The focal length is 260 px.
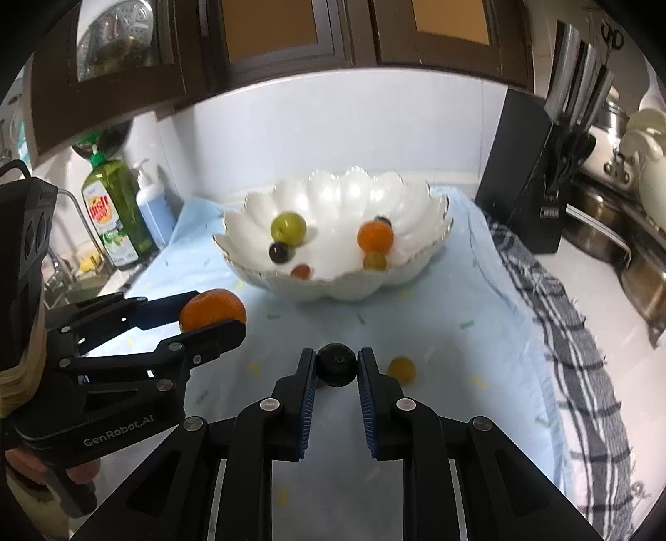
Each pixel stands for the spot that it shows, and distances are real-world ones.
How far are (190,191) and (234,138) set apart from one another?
0.467ft

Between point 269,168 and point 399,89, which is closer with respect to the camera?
point 399,89

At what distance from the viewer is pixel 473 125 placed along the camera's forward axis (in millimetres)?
341

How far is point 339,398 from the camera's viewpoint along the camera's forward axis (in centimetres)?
18.4

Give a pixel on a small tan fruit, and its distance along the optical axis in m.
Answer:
[401,369], 0.183 m

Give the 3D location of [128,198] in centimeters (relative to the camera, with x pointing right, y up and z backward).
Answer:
(-38.5, 16.2, -33.7)

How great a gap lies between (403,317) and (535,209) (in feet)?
0.80

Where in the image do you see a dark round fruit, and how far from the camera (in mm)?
(336,365), 114 mm

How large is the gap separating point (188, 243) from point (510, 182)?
545 millimetres

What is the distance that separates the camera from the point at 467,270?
0.909 ft

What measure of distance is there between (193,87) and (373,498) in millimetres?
575

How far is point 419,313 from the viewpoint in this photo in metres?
0.23

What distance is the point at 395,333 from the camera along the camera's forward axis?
223 mm

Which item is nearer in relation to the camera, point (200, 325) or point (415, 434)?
point (415, 434)

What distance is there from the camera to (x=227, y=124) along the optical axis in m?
0.34

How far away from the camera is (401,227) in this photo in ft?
1.09

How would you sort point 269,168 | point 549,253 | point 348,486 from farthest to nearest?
point 269,168, point 549,253, point 348,486

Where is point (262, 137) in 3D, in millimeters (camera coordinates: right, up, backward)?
(-125, 250, -368)

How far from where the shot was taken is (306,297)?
9.06 inches
